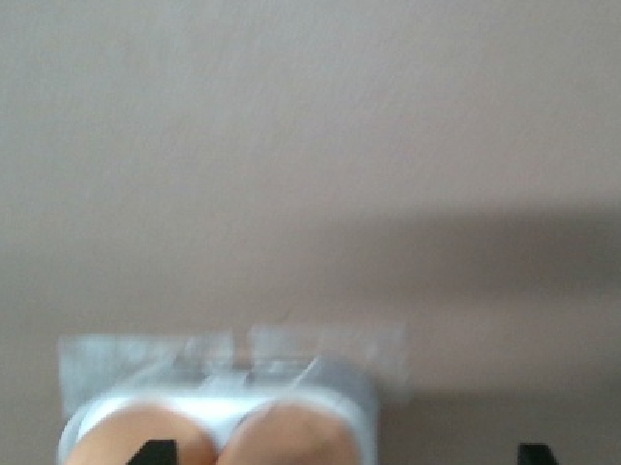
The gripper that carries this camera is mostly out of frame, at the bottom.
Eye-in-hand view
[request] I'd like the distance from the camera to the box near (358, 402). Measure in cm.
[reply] Roughly 19.7cm.
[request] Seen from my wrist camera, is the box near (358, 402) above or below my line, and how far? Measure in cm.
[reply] Up: 0.3cm.
